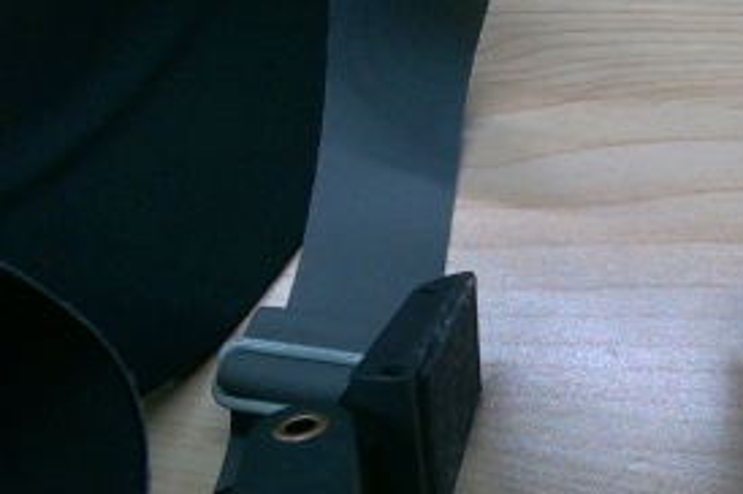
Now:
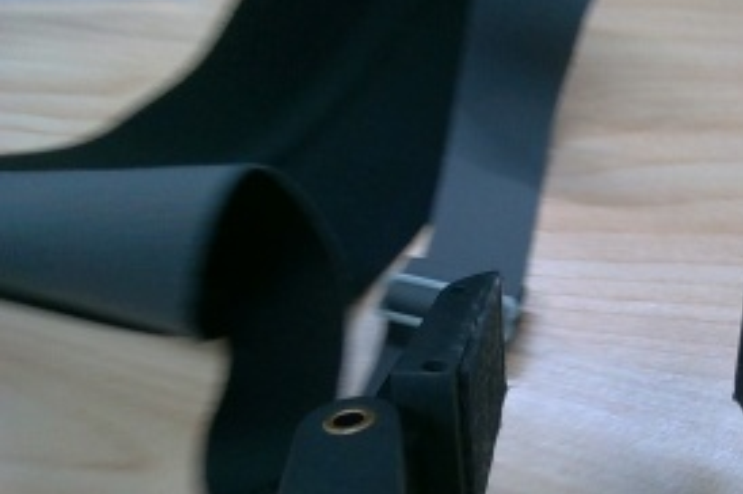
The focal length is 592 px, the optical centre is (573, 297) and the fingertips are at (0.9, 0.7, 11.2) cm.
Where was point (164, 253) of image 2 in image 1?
out of view
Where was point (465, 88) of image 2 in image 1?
[340, 46]
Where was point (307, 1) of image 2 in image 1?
out of view
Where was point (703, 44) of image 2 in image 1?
out of view
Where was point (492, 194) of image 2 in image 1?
[389, 198]
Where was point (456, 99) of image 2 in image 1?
[330, 62]
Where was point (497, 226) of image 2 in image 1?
[398, 245]
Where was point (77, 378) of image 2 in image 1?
out of view
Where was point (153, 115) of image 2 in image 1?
out of view
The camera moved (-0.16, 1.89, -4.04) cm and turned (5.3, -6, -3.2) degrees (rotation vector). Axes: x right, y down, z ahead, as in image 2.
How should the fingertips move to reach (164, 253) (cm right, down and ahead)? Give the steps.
Match in image 1: out of view, so can't triangulate
Estimated depth ≈ 10.4 cm
Right of the camera = (x - centre x) · depth / focal length = (164 - 573) · 10.4 / 592 = -7.2 cm
Down from the camera = (y - centre y) · depth / focal length = (253 - 297) · 10.4 / 592 = -0.8 cm
Offset = (right, down, depth) - fingertips = (-7.2, -0.8, 10.4) - (0.9, 0.7, 11.2) = (-8.1, -1.5, -0.8) cm
If I closed now, would that point be between the fingertips? no
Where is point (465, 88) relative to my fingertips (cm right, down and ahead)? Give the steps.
Match in image 1: (340, 46)
Lens distortion: small
Without the rotation = (340, 46) rotated by (-5.3, 6, 3.2) degrees = (427, 105)
Shift in x = 427 - 465 = -38 px
Pixels from centre = 427 - 573 = -146 px
Depth = (focal length · move right - pixels from centre · move ahead) / shift = (592 · (-0.16) - (-146) · (-4.04)) / (-38) = (-94.72 - 589.84) / (-38) = -684.56 / (-38) = 18.0 cm
Right of the camera = (x - centre x) · depth / focal length = (465 - 573) · 18.0 / 592 = -3.3 cm
Down from the camera = (y - centre y) · depth / focal length = (88 - 297) · 18.0 / 592 = -6.4 cm
Offset = (right, down, depth) - fingertips = (-3.3, -6.4, 18.0) - (0.9, 0.7, 11.2) = (-4.2, -7.1, 6.8) cm
If I closed now, would that point be between the fingertips? no
